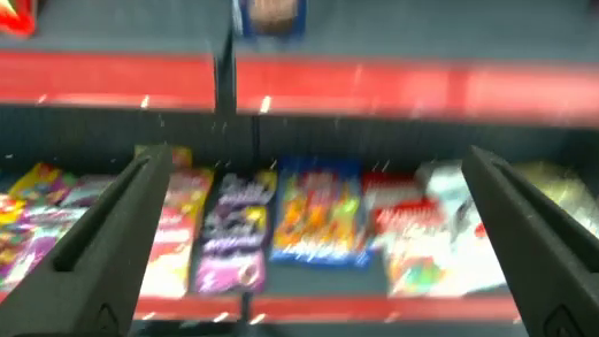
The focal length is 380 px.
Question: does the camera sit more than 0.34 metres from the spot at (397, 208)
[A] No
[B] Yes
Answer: B

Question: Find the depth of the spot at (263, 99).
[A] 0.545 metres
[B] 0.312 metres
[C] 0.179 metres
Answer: B

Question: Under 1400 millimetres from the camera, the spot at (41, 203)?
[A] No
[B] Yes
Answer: B

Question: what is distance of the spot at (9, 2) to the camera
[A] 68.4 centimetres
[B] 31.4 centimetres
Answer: B

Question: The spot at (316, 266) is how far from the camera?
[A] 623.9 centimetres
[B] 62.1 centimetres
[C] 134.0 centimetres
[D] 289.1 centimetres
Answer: B

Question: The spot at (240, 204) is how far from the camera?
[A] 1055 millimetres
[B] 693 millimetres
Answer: B

